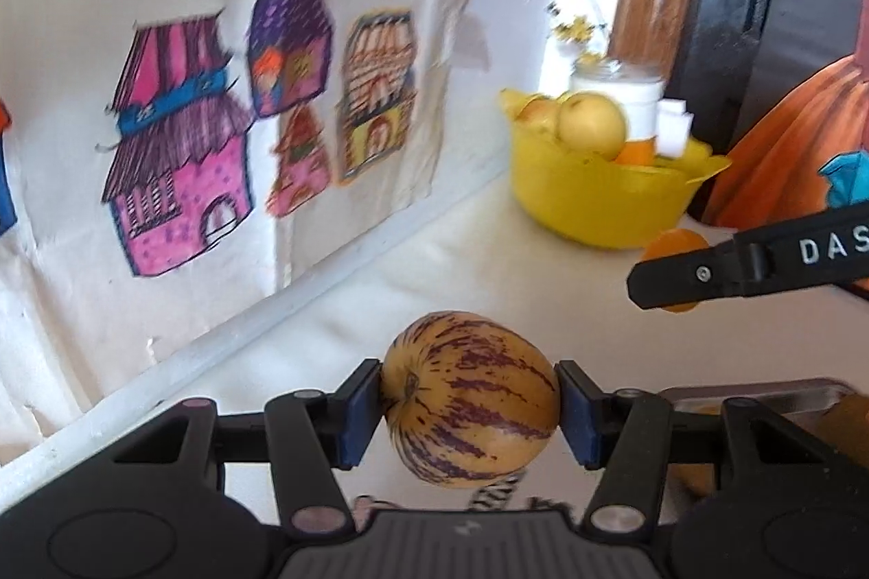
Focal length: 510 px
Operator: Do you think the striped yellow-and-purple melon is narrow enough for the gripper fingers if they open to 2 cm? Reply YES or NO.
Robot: NO
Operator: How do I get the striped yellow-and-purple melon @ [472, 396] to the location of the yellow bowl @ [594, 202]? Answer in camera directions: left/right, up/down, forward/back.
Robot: 10.2 cm to the right, 7.2 cm up and 28.5 cm forward
